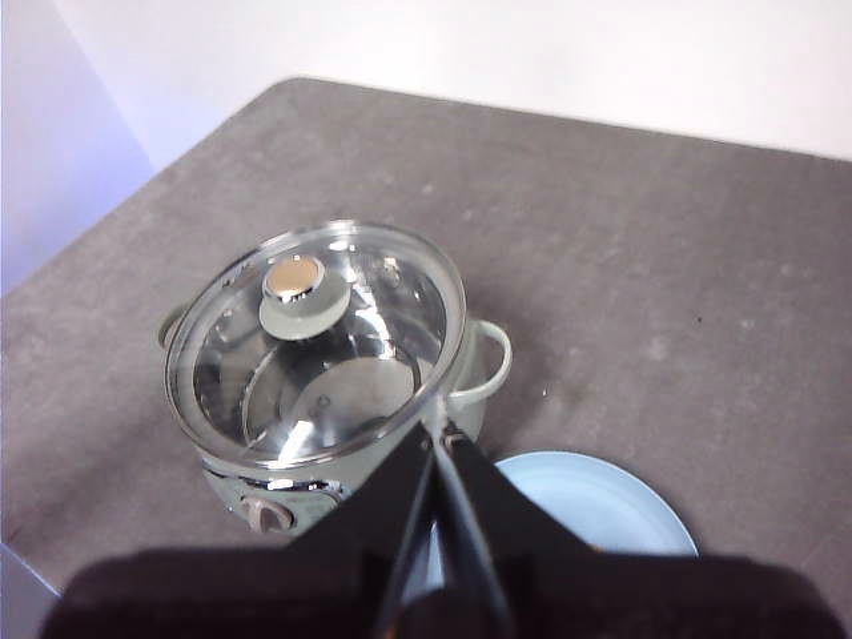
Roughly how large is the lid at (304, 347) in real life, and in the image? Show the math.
True span ~ 23.6 cm
Opposite edges: (177, 411), (456, 272)
Span in the image = sqrt((456 - 177)**2 + (411 - 272)**2) = 312 px
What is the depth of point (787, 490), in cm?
46.0
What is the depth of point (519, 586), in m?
0.064
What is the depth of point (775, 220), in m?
0.641
